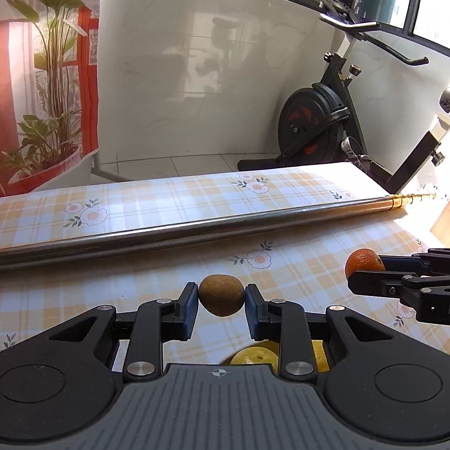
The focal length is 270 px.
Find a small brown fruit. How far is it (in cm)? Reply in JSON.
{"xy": [221, 293], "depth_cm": 14.1}
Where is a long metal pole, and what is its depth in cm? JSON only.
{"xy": [133, 241], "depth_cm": 28.8}
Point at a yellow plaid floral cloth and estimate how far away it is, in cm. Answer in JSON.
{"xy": [8, 220], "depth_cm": 30.1}
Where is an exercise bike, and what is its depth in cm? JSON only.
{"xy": [319, 127], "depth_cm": 111.2}
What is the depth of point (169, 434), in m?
0.040
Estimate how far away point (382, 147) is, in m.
1.098
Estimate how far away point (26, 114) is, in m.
0.637
